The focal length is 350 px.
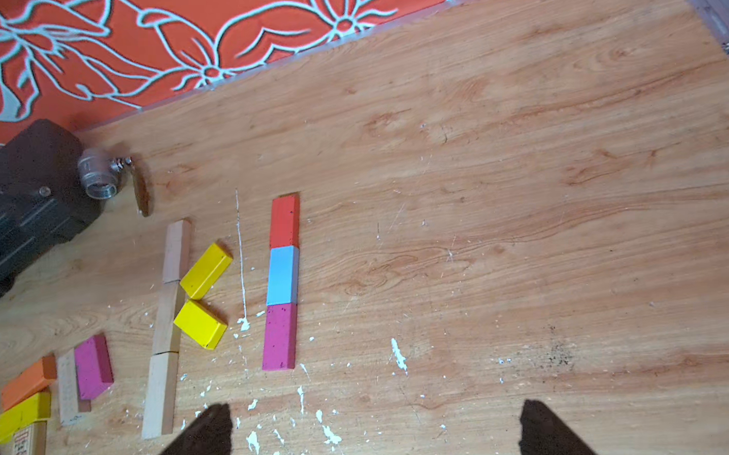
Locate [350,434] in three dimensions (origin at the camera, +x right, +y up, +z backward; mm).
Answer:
(-12, -176, -318)

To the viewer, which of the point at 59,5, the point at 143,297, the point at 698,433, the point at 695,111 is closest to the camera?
the point at 698,433

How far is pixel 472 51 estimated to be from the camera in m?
0.441

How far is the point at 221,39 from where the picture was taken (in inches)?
21.20

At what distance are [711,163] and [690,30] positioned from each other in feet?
0.518

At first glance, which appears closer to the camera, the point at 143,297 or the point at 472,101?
the point at 472,101

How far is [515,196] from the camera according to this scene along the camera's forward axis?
35.3 cm

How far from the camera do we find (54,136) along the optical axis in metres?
0.539

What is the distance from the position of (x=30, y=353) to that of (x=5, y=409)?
64 mm

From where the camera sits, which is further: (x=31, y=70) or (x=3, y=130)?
(x=3, y=130)

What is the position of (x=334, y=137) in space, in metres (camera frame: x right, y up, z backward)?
(-0.039, 0.110, -0.454)

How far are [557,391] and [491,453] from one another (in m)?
0.073

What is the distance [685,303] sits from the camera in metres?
0.277

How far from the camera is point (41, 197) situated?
46.9 centimetres

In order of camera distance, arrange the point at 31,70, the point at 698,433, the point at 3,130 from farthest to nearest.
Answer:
the point at 3,130 > the point at 31,70 > the point at 698,433

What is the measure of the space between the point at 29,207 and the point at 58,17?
24.9 centimetres

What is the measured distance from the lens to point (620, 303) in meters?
0.291

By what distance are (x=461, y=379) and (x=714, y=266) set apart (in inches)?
9.04

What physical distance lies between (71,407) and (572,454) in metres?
0.520

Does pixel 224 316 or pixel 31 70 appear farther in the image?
pixel 31 70

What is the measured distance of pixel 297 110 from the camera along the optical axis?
1.618 ft

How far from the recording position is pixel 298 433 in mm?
332

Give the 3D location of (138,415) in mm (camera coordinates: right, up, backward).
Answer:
(-247, -192, -391)
